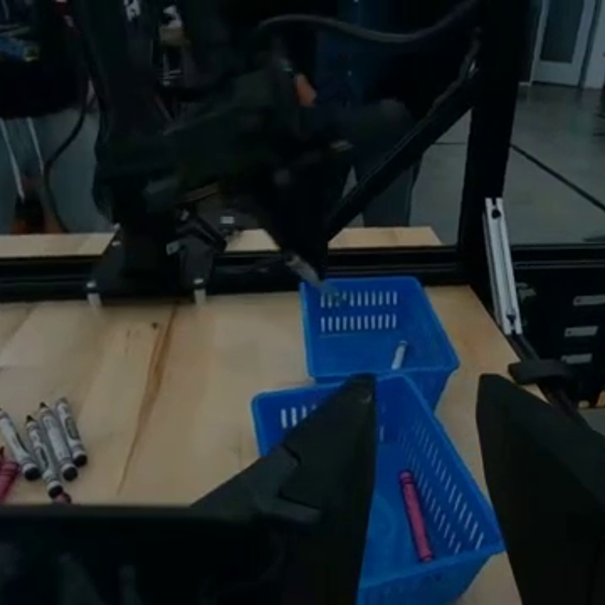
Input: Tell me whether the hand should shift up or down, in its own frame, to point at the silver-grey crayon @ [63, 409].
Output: Move the gripper down.
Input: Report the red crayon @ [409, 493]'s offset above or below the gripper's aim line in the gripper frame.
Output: It's 184 mm down in the gripper's frame.
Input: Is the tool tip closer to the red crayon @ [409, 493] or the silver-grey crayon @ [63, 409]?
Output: The closer one is the red crayon.
